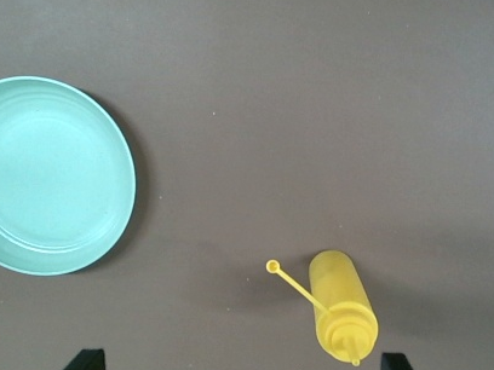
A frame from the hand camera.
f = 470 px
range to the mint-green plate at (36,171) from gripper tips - 15.8in
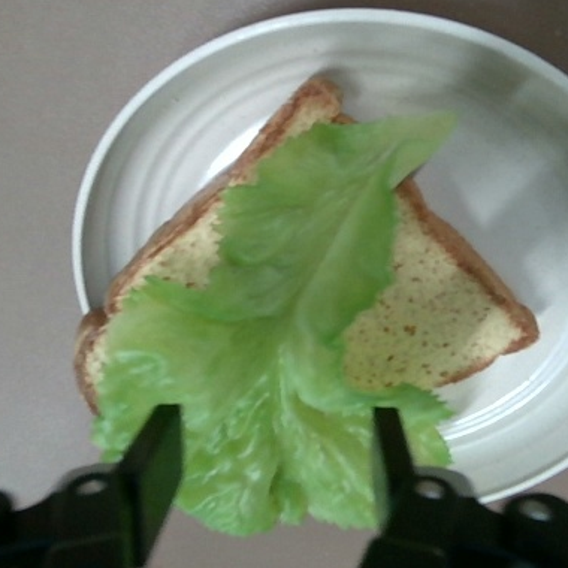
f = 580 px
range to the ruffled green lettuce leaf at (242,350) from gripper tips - 1.1in
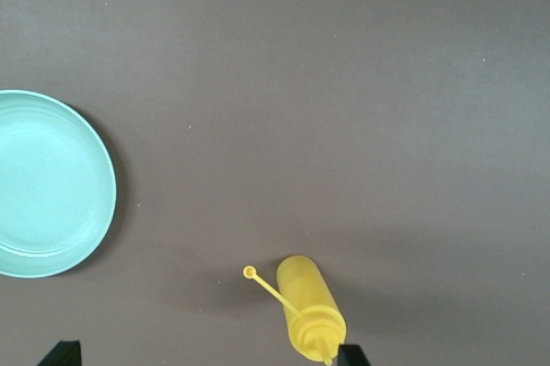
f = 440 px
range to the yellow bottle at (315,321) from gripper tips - 7.7in
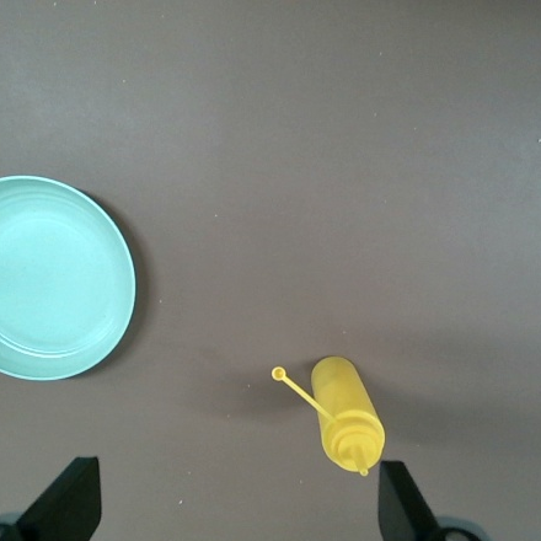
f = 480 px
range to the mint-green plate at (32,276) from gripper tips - 15.5in
